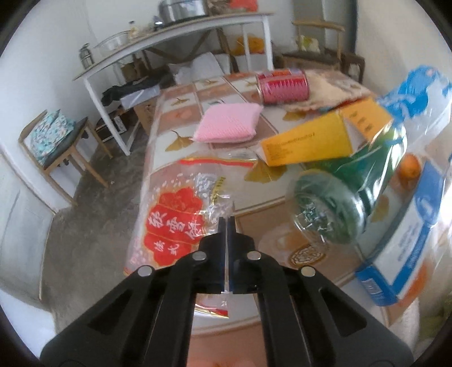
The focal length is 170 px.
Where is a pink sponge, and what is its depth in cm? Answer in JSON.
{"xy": [228, 121], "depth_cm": 23.1}
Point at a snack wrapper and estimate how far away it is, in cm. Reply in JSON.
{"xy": [175, 226], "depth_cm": 14.2}
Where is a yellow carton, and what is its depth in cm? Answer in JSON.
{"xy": [316, 141], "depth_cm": 11.4}
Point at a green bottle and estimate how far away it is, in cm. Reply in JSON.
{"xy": [347, 198], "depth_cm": 8.4}
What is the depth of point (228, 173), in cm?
20.5
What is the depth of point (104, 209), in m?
0.845
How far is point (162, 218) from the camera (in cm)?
14.6
